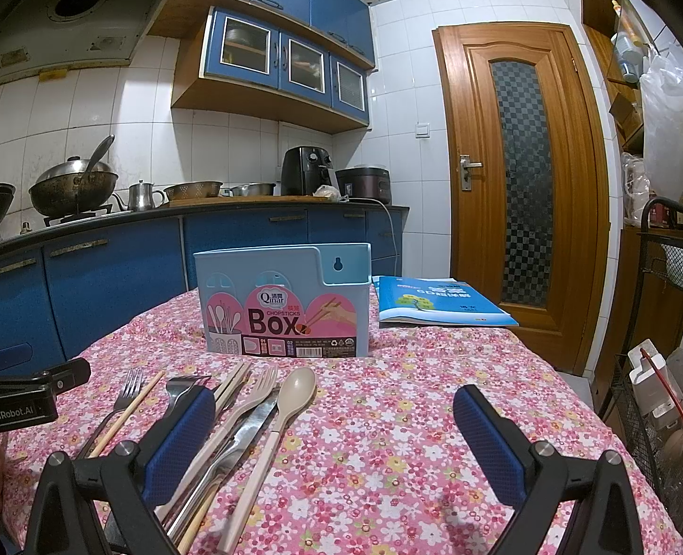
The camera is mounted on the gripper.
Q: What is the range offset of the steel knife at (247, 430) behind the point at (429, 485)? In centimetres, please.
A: 4.0 centimeters.
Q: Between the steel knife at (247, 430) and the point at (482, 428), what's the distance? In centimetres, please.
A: 14.7 centimeters.
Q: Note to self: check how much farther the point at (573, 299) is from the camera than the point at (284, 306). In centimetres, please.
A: 81.0 centimeters.
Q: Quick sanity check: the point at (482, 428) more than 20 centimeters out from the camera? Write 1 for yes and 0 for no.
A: 0
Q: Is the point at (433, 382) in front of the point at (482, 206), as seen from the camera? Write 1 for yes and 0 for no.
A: 1
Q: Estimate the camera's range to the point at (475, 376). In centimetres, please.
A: 22.9 centimeters.
